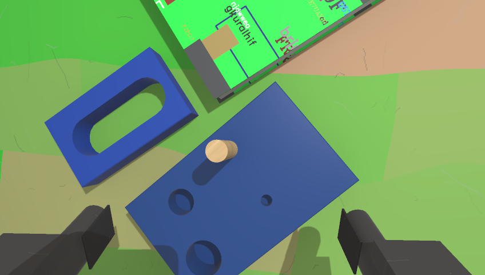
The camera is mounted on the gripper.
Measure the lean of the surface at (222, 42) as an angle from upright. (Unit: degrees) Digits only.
90
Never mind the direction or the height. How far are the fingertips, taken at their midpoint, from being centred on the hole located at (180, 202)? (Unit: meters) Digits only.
0.027
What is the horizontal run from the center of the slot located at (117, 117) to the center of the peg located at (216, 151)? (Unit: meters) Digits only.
0.065
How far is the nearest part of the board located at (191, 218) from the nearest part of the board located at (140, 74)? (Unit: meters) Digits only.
0.017
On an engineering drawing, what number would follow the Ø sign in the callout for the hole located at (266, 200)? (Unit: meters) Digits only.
0.006
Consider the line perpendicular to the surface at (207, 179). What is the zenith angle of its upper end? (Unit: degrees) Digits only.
0
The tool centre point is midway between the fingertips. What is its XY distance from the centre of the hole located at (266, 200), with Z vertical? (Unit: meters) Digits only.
0.017
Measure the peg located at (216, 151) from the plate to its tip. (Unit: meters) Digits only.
0.030
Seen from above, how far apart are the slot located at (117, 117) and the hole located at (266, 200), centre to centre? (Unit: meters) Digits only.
0.091
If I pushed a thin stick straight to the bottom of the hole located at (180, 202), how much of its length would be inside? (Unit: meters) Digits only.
0.010
